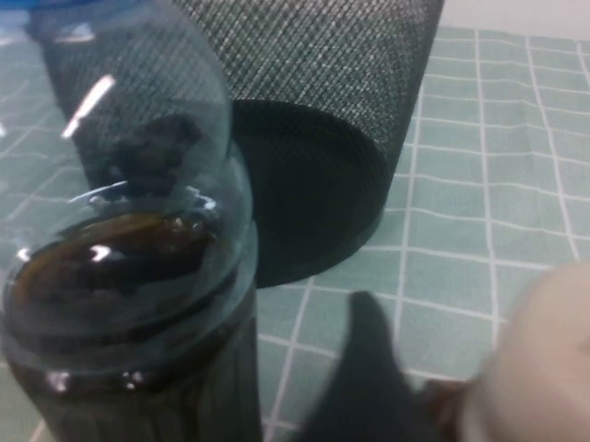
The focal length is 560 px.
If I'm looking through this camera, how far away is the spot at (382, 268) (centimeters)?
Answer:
37.6 centimeters
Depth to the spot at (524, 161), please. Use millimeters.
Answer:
482 millimeters
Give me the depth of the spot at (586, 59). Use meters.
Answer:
0.603 meters
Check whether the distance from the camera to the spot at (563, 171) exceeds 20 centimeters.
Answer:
Yes
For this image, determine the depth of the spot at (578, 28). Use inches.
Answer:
23.1 inches
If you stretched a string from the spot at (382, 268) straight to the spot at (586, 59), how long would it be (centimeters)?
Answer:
40.0 centimeters
